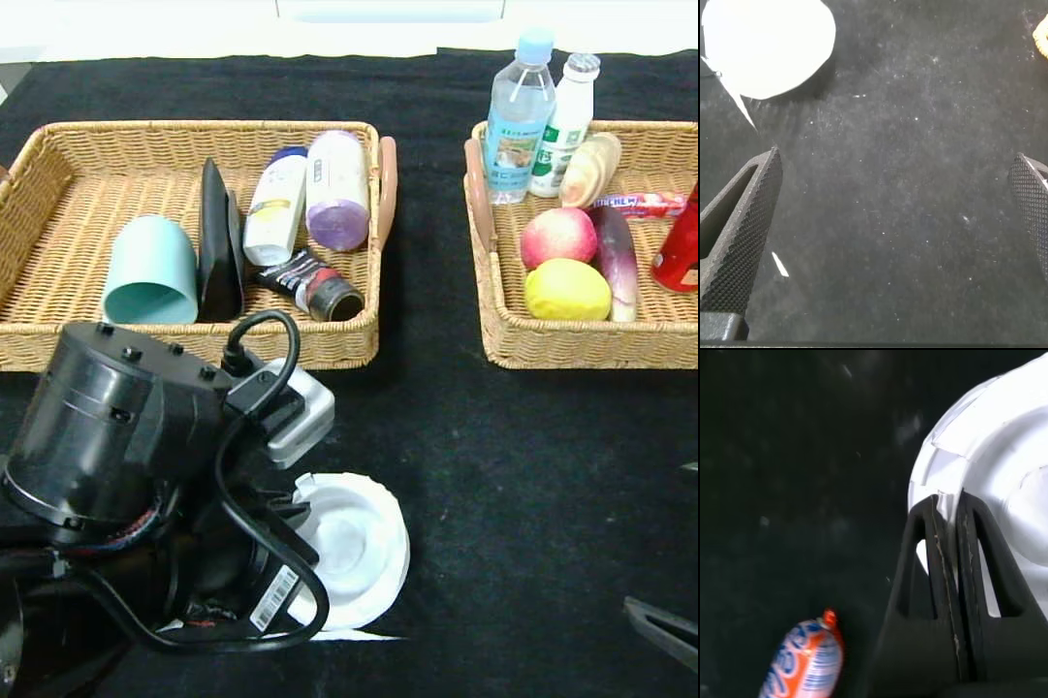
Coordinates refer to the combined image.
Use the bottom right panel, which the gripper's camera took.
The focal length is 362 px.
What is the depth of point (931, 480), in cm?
12.0
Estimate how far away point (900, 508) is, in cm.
16.0
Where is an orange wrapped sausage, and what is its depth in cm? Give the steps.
Location: (800, 674)
Edges: (775, 657), (836, 681)
Size in pixels = sqrt((836 - 775)^2 + (681 - 657)^2) = 66 px
Actual size: about 2.8 cm
Distance from the camera = focal length * actual size / size in pixels = 362 * 2.8 / 66 = 15.4 cm
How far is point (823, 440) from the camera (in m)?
0.157
